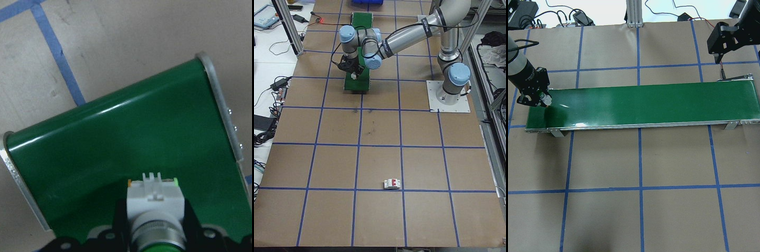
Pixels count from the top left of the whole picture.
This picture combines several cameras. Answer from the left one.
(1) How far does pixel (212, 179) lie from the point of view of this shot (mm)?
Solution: 179 mm
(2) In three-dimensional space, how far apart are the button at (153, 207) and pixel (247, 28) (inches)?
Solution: 7.3 in
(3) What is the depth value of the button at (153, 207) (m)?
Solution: 0.133 m
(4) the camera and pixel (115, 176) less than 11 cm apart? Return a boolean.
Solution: False
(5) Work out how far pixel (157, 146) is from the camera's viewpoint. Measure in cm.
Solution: 17.4 cm
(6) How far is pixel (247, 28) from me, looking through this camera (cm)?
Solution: 21.8 cm
